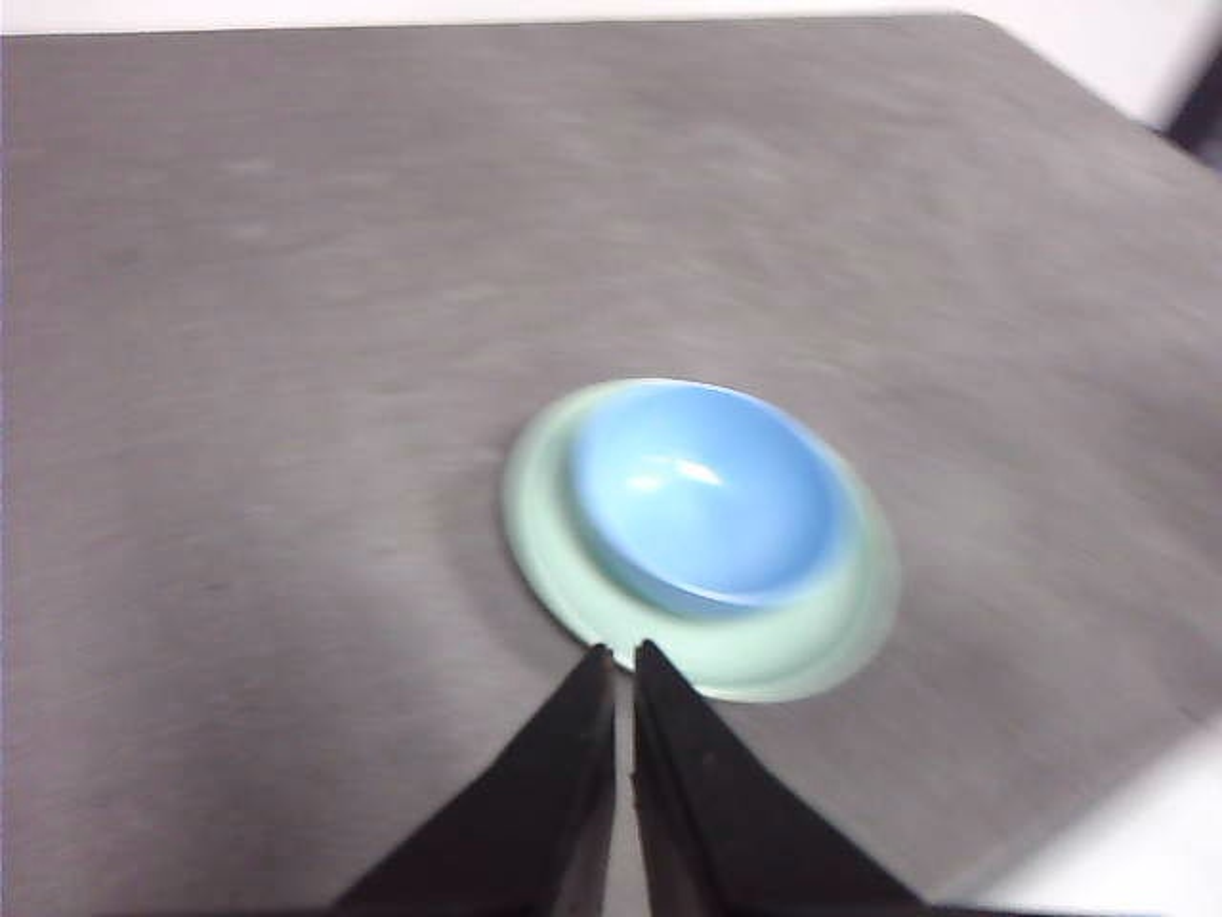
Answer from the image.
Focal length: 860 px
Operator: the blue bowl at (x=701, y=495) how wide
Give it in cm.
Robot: 14.4 cm
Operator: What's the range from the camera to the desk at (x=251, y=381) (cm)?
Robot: 47.9 cm
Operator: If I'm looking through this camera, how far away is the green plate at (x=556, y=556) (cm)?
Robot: 44.4 cm
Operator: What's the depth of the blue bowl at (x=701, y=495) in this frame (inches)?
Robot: 19.0 in
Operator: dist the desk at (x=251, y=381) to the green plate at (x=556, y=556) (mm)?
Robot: 198 mm
